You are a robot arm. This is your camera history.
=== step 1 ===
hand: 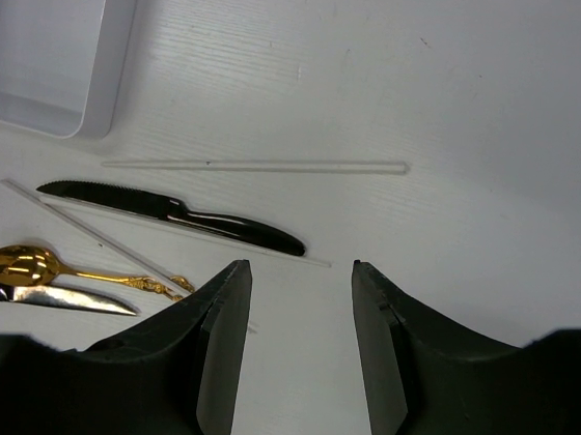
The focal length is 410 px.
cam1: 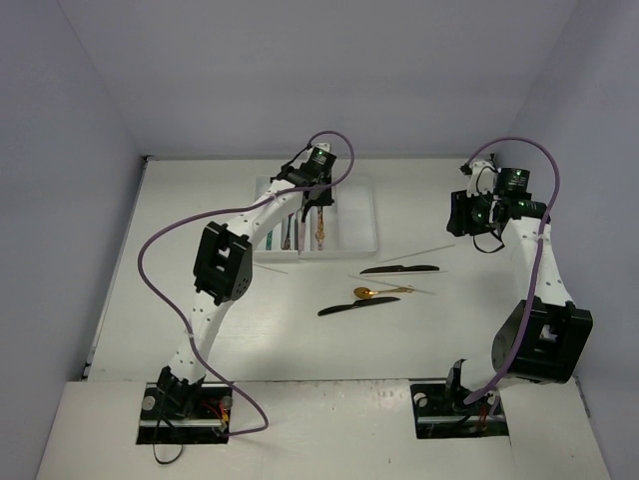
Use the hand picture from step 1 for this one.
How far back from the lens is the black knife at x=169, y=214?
31.6 cm
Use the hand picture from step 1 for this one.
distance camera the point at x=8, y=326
34.4 cm
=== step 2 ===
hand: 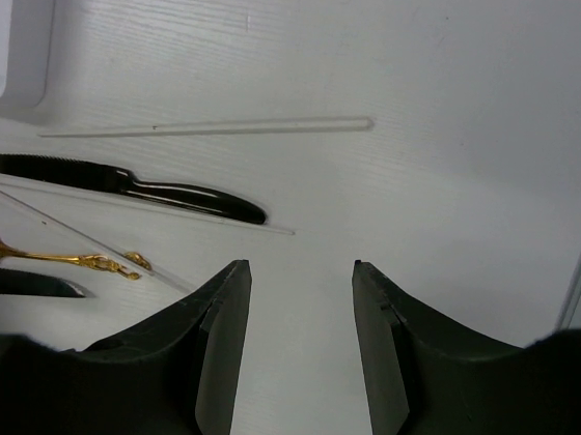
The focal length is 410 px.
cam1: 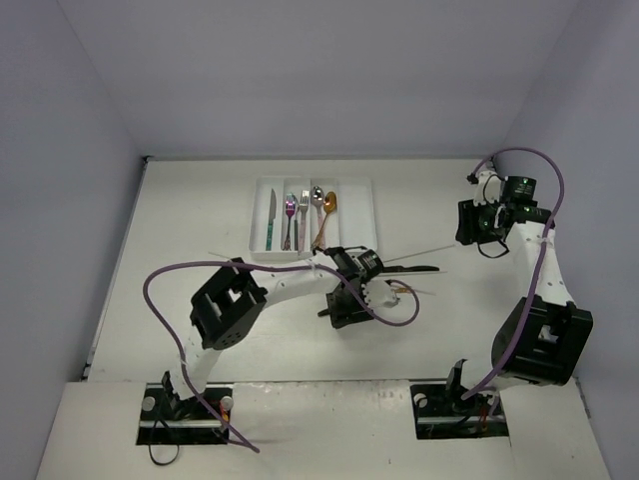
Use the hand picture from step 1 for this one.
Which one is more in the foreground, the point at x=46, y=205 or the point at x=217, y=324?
the point at x=217, y=324
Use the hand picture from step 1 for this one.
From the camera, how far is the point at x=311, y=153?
30.1 cm
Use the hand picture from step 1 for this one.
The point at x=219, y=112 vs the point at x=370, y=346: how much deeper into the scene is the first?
19.1 cm
